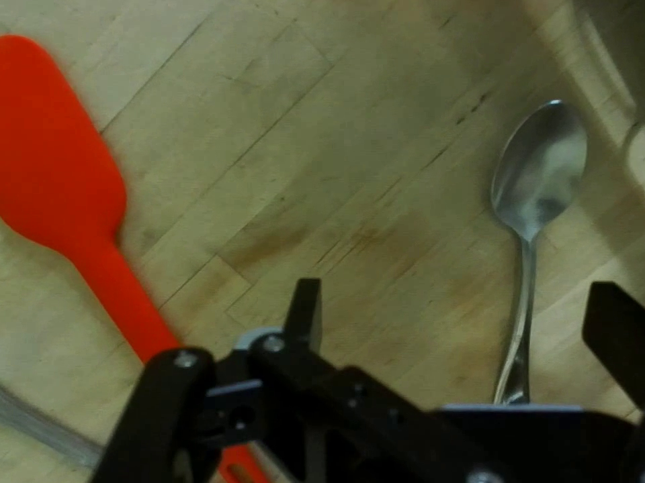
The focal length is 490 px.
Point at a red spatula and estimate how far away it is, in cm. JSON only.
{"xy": [46, 148], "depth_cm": 20.3}
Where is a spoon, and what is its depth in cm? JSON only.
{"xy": [533, 200], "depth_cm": 22.3}
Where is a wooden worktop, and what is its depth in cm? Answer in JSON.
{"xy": [355, 134], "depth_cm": 21.6}
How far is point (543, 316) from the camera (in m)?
0.26
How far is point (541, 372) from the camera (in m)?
0.28
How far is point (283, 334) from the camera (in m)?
0.12
